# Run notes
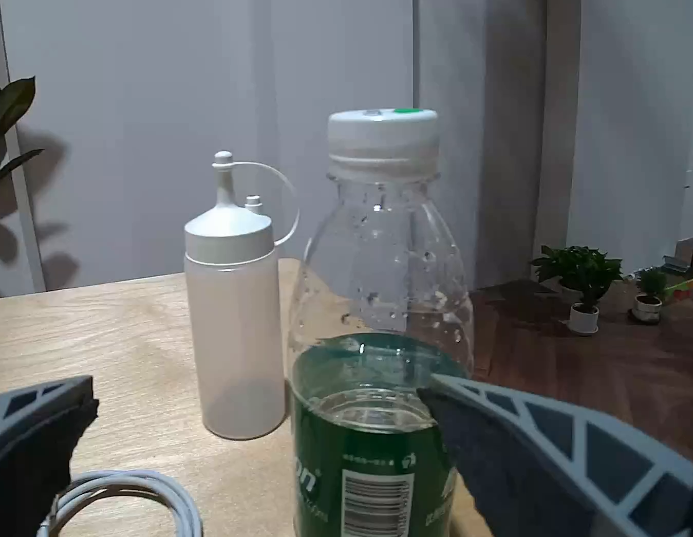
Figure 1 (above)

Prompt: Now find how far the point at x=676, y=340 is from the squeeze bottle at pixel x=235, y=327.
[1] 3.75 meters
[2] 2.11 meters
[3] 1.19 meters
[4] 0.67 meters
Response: 2

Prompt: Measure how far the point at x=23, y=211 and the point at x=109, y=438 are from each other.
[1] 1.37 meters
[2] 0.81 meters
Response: 1

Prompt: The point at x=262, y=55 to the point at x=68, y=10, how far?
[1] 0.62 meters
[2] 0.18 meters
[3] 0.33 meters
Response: 1

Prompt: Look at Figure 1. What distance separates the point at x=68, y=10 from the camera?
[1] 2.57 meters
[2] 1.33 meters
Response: 2

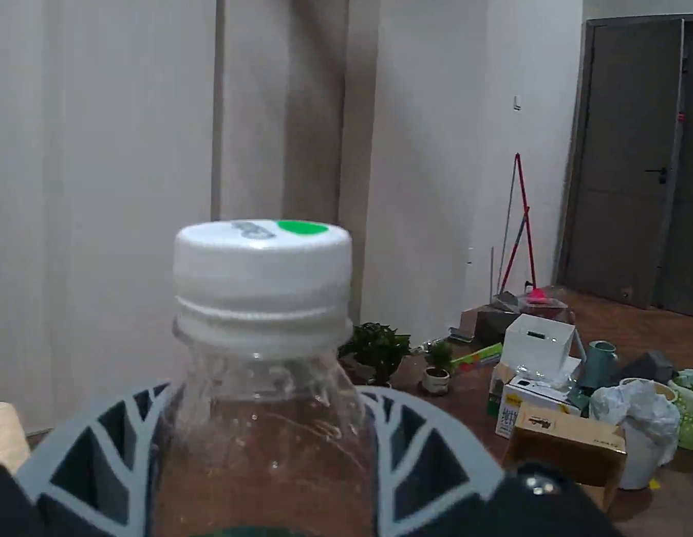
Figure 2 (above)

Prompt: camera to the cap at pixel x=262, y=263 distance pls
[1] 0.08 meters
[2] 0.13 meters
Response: 1

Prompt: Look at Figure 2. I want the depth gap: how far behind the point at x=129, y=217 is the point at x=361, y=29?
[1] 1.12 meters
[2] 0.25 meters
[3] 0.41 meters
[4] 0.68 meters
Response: 4

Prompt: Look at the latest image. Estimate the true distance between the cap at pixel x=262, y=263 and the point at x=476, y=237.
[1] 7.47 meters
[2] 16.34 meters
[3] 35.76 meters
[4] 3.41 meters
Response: 4

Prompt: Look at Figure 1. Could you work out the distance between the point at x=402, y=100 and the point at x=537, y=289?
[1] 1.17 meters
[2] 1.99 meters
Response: 1

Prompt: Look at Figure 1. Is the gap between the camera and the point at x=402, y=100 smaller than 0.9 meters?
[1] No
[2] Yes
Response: 1

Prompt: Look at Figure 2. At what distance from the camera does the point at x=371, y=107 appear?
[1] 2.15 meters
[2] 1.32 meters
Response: 1

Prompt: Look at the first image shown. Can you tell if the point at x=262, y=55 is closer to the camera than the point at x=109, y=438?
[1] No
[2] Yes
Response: 1

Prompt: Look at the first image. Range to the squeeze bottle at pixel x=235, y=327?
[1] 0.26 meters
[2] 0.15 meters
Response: 1

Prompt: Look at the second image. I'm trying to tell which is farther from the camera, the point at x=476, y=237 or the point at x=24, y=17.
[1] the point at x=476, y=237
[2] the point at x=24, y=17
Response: 1

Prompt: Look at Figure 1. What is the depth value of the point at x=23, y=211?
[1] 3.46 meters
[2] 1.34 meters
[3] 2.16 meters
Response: 2

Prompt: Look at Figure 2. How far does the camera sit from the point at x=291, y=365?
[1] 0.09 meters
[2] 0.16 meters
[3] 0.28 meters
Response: 1

